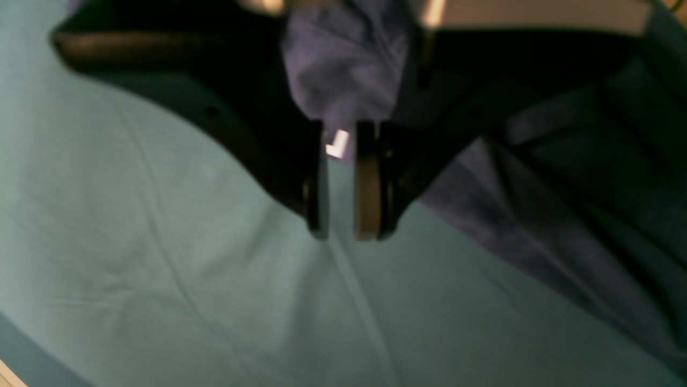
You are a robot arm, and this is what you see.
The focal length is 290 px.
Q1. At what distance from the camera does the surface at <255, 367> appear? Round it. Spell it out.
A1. twenty-eight centimetres

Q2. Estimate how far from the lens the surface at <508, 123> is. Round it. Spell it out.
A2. twenty centimetres

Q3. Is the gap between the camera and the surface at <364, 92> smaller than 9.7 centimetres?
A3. no

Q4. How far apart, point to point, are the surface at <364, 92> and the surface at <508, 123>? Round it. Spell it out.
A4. ten centimetres

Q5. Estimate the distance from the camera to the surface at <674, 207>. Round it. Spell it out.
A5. twenty-one centimetres

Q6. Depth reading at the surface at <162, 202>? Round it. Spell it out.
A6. twenty-four centimetres

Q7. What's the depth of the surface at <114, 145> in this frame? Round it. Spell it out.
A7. twenty-three centimetres

